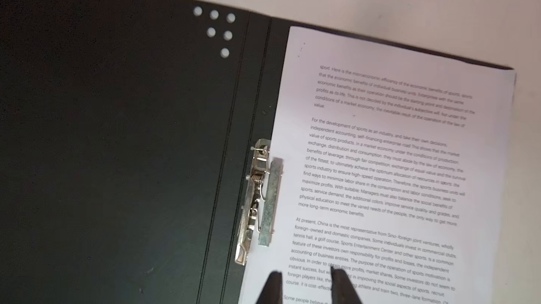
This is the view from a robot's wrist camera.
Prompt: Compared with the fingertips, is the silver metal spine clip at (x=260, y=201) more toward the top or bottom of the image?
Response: The silver metal spine clip at (x=260, y=201) is nearer the top of the image than the fingertips.

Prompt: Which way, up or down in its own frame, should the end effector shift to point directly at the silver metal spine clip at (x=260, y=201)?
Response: For pointing at the silver metal spine clip at (x=260, y=201), the required vertical shift in gripper coordinates is down.

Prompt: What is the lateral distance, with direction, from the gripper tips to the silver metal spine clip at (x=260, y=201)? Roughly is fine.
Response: Measured left/right from the fingertips, the silver metal spine clip at (x=260, y=201) sits 4 cm left.

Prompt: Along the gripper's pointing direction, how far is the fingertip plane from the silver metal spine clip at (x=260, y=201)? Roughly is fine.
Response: The fingertips would come level with the silver metal spine clip at (x=260, y=201) after a forward move of 11 cm.

